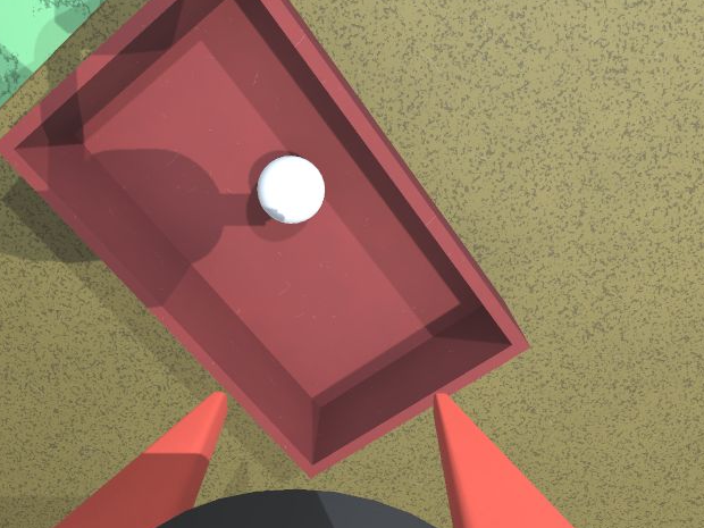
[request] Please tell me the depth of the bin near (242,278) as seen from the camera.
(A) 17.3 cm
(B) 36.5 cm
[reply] (B)
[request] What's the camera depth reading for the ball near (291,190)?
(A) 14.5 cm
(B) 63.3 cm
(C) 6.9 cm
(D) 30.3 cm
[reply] (D)
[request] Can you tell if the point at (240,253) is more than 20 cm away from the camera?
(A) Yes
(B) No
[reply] (A)
